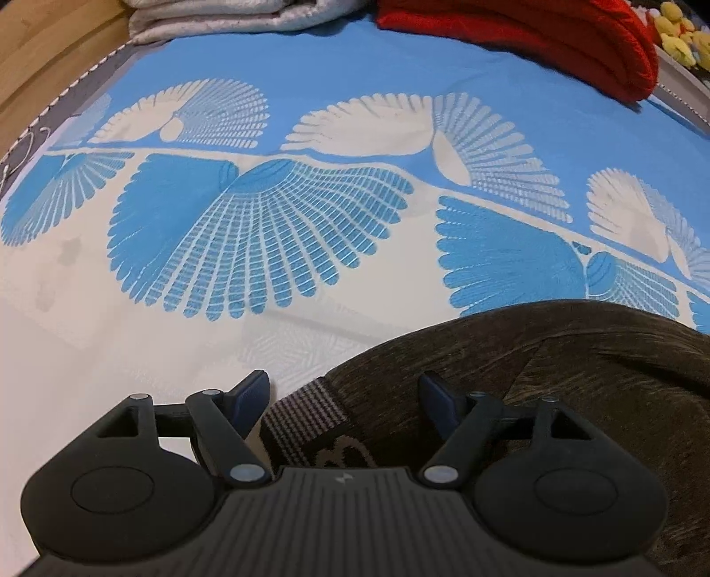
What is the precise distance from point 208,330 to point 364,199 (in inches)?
5.70

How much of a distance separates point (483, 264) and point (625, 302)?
0.460 feet

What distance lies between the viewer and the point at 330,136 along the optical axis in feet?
0.91

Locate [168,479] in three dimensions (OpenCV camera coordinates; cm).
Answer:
(-3.6, 3.7, 5.3)

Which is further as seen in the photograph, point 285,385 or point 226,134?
point 226,134

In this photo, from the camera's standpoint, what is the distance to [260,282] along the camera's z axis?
0.21 m

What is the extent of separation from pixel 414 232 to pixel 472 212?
0.05m

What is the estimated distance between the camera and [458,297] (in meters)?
0.20

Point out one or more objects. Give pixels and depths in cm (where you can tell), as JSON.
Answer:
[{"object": "folded pale blanket", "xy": [213, 17]}, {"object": "bed sheet", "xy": [355, 89], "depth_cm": 32.2}]

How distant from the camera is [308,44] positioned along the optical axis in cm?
39.8

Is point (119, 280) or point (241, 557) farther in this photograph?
point (119, 280)

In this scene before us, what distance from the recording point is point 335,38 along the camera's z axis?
0.41 meters

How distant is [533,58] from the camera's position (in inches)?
16.25

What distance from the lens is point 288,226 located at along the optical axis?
0.23m

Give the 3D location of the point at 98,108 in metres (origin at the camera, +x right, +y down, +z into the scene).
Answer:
(-0.400, -0.303, 0.352)

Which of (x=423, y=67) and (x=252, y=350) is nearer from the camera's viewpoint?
(x=252, y=350)

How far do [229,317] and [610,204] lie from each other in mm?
368

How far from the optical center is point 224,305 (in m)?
0.20
